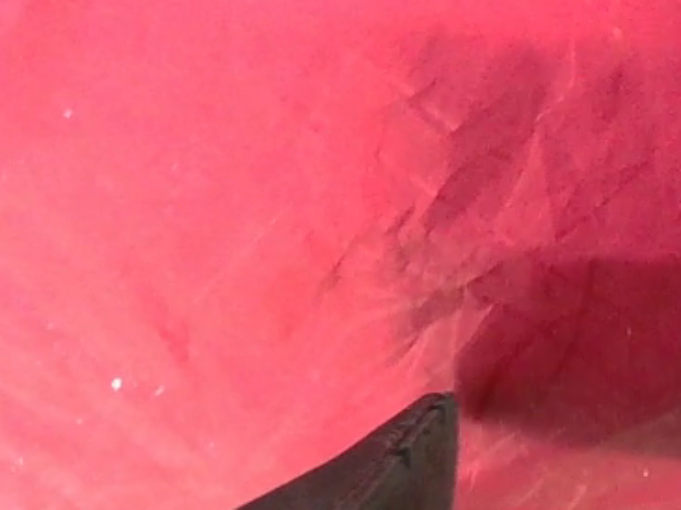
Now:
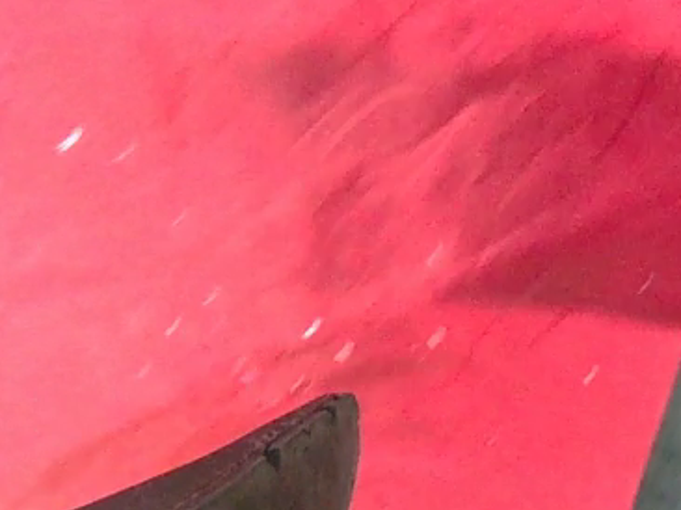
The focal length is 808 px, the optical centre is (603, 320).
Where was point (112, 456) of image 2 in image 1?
out of view
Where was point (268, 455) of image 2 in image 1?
on the gripper
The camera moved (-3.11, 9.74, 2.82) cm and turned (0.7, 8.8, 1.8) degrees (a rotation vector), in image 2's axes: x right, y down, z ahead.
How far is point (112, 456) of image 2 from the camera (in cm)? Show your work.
In image 1: out of view, so can't triangulate
Estimated depth ≈ 23.0 cm
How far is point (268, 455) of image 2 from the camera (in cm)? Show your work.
In image 1: it moves with the camera, so can't triangulate
Estimated depth ≈ 11.2 cm
